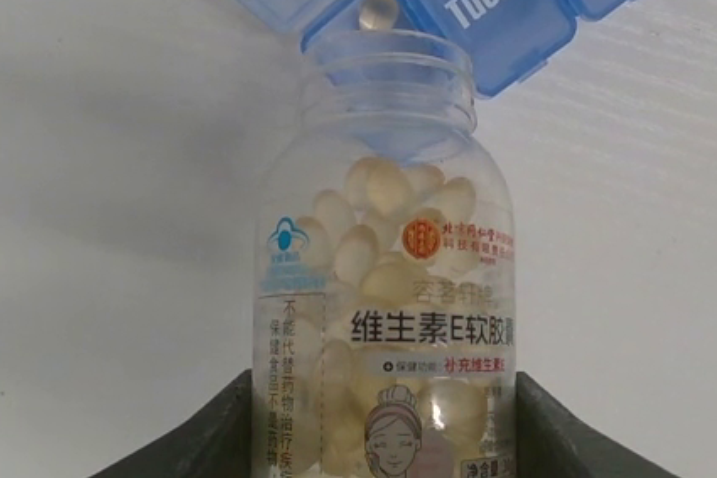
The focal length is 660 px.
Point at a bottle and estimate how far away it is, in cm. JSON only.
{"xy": [383, 441], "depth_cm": 10.5}
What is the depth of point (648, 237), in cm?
19.1
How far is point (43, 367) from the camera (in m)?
0.237
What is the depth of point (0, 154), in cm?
19.9
